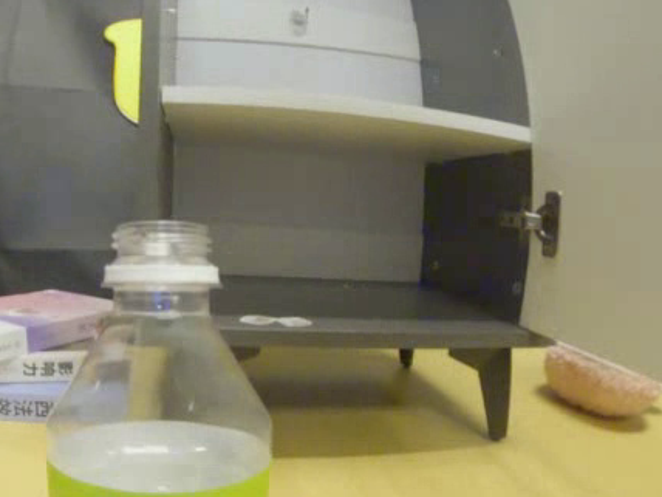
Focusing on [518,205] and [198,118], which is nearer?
[198,118]

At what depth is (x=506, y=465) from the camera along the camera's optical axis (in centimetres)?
44.0

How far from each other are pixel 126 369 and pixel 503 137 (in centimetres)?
44.0

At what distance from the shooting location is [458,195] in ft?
2.074

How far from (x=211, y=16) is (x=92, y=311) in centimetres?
51.7

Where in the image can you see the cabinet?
(331, 93)

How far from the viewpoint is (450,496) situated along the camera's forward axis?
379 mm

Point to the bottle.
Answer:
[158,496]

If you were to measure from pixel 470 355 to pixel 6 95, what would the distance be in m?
1.069

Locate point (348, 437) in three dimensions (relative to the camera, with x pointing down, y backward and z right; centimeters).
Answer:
(21.6, -48.3, 3.0)

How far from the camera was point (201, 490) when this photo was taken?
3.62 inches

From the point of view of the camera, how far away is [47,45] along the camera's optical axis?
3.083ft

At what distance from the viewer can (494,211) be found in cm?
54.6

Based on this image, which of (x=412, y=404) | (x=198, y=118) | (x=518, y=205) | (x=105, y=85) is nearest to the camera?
(x=198, y=118)

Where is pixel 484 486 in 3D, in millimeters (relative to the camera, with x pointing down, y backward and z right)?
(233, -397, 163)

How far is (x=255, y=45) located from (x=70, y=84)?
54.3 centimetres

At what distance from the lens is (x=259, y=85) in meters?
0.676

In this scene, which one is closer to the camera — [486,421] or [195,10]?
[486,421]

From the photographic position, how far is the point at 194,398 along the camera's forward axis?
10.4 cm
